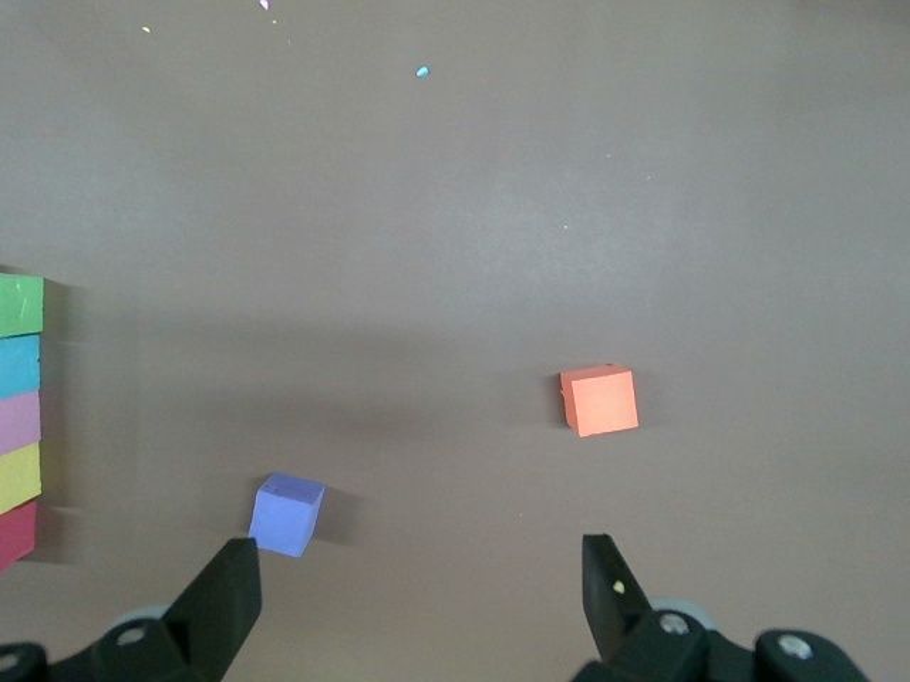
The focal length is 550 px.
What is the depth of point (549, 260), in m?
0.595
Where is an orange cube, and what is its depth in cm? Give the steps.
Pixel: (599, 394)
Edges: (565, 405), (633, 394)
Apparent size = √((633 - 565)² + (405 - 394)²) = 69 px
Actual size ≈ 6.8 cm
Distance from the camera = focal length × actual size / apparent size = 550 × 6.8 / 69 = 54.2 cm
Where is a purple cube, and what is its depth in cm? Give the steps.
Pixel: (289, 500)
Edges: (275, 550), (294, 477)
Apparent size = √((294 - 275)² + (550 - 477)²) = 75 px
Actual size ≈ 7.7 cm
Distance from the camera = focal length × actual size / apparent size = 550 × 7.7 / 75 = 56.5 cm
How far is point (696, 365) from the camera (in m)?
0.608
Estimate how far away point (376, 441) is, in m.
0.619
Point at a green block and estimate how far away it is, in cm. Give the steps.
Pixel: (20, 291)
Edges: (22, 276), (22, 334)
Apparent size = 334 - 276 = 58 px
Actual size ≈ 6.1 cm
Distance from the camera = focal length × actual size / apparent size = 550 × 6.1 / 58 = 57.8 cm
